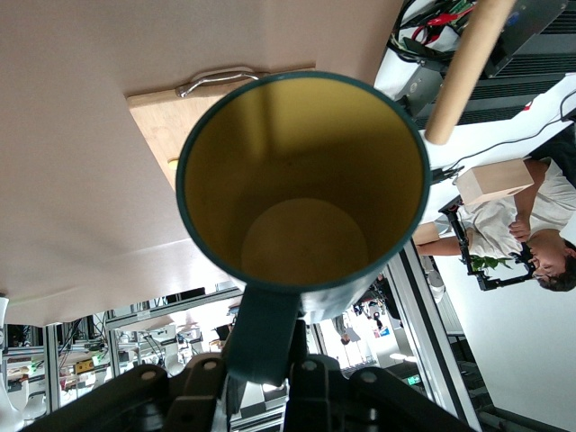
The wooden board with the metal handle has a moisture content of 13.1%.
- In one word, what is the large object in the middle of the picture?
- Mug
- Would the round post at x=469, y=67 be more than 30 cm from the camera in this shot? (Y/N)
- N
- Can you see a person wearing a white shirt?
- Yes, there is a person in a white shirt on the right side.
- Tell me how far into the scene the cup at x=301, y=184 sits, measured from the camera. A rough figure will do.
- ~19 cm
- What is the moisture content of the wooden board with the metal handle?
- 13.1%
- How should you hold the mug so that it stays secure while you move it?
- Grip its handle firmly
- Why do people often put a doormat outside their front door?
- To wipe dirt off shoes
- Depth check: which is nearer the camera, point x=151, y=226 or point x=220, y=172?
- Point x=220, y=172
